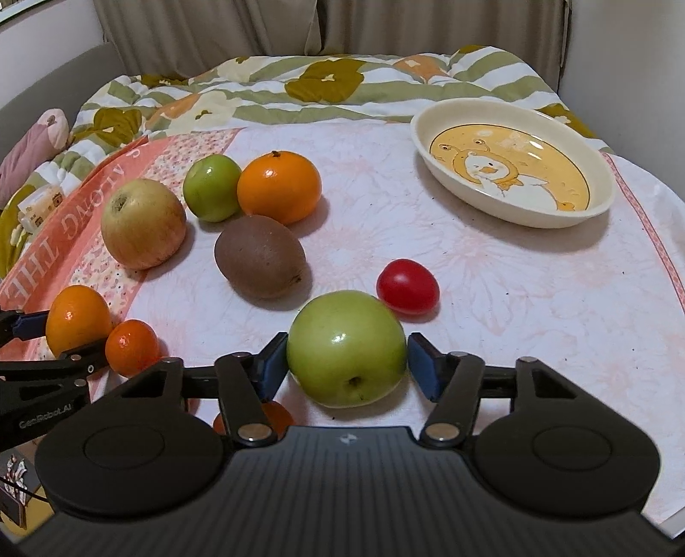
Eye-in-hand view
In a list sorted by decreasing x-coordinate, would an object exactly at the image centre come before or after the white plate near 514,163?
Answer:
after
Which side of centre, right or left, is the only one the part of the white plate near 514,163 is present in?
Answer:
right
